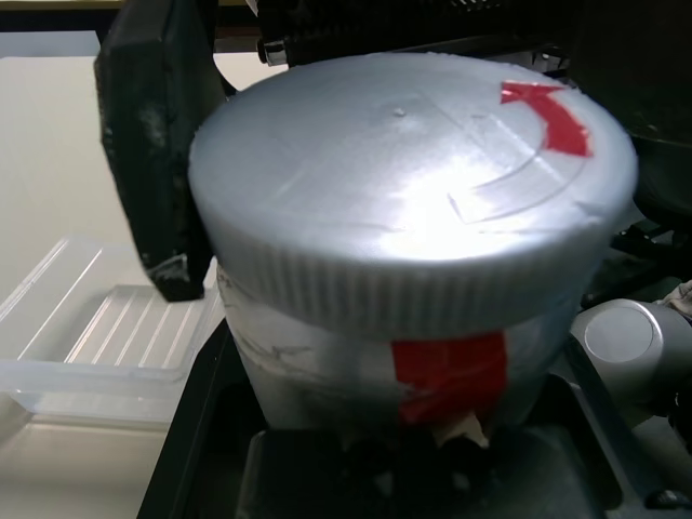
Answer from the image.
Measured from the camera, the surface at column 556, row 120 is 0.061 metres away.
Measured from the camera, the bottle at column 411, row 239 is 0.046 metres away.
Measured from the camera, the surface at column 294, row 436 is 0.062 metres away.
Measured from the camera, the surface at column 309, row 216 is 0.049 metres away.
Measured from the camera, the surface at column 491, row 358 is 0.058 metres away.
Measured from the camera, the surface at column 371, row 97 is 0.066 metres away.
